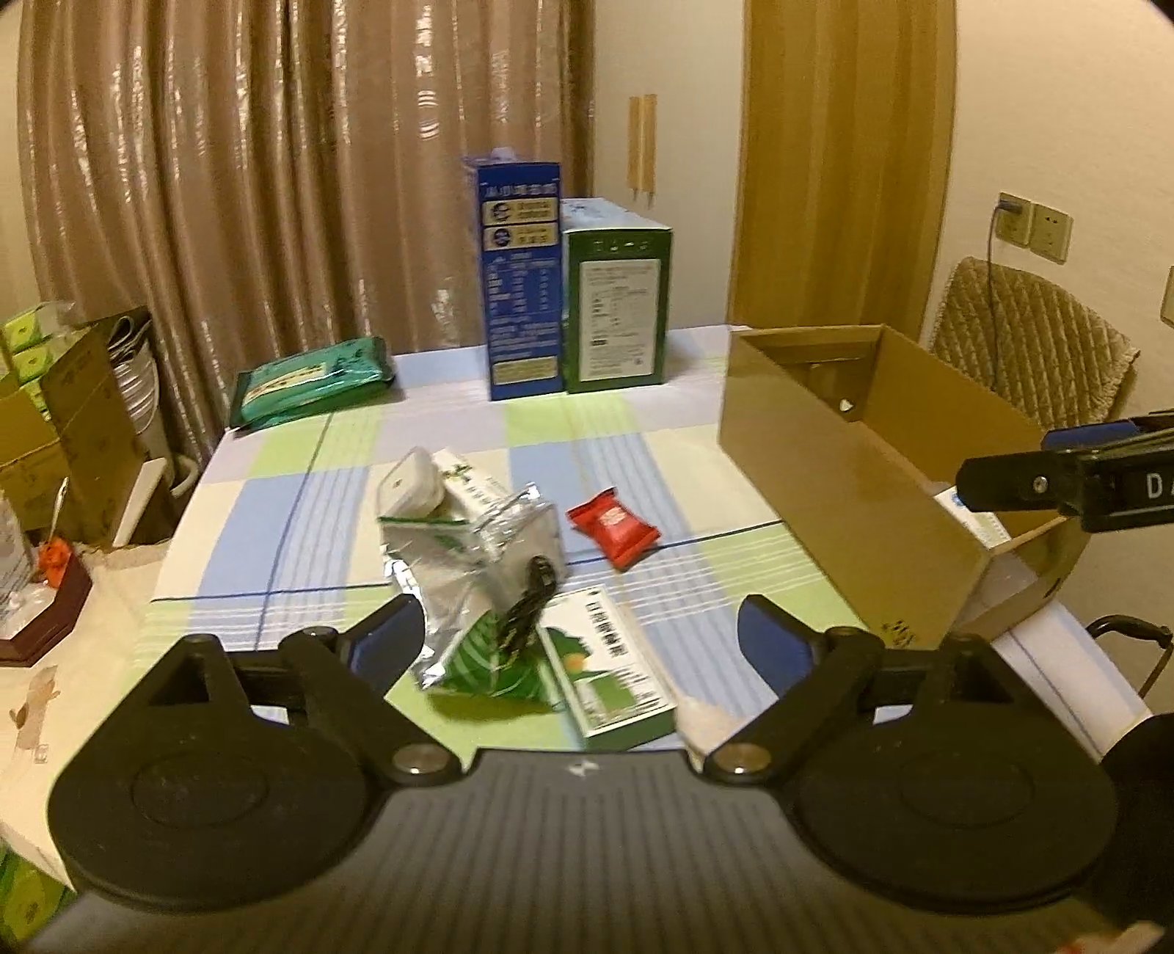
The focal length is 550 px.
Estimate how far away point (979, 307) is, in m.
0.748
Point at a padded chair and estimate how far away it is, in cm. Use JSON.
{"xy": [1028, 331], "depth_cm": 65.9}
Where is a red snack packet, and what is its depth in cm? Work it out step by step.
Position in the image: (615, 529)
Edges: (588, 500), (642, 556)
Size in the image = sqrt((642 - 588)^2 + (556 - 500)^2) = 78 px
Physical size ≈ 6.4 cm
Depth = focal length * physical size / size in the image = 550 * 6.4 / 78 = 45.1 cm
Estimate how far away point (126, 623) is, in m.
0.623
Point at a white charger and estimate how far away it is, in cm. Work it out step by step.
Position in the image: (412, 481)
Edges: (378, 520), (438, 467)
Size in the image = sqrt((438 - 378)^2 + (520 - 467)^2) = 80 px
Physical size ≈ 6.6 cm
Depth = focal length * physical size / size in the image = 550 * 6.6 / 80 = 45.4 cm
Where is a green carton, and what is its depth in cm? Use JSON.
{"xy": [617, 301], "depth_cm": 59.2}
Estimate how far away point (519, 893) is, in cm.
4.0
